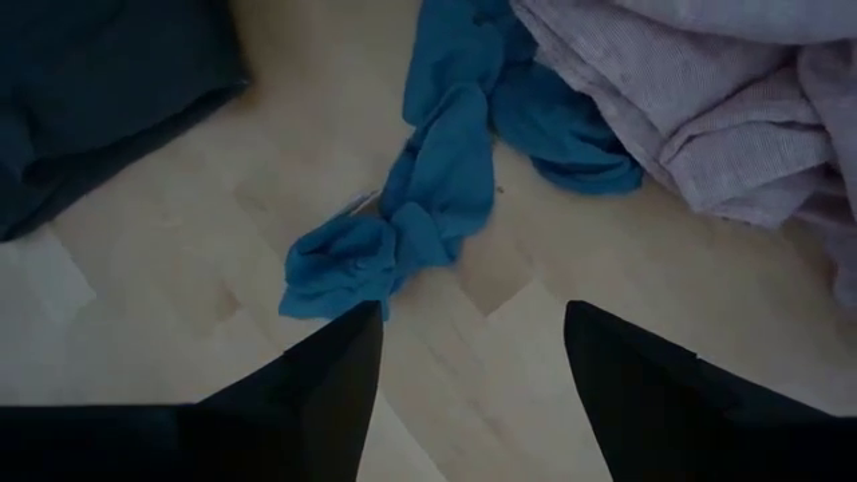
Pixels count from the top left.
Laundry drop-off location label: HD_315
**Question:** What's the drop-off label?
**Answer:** HD_315

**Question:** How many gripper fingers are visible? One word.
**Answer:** Two

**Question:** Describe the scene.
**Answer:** Crumpled fabric items lie on a light wooden surface: a dark one at the left, a twisted blue one near the middle, and a pale pinkish-grey one at the upper right. Black gripper fingers reach in from the bottom edge, and the lighting is dim.

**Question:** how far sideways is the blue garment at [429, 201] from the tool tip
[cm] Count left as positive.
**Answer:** +1.3

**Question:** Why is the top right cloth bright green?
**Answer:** It isn't; it's pale pinkish-grey.

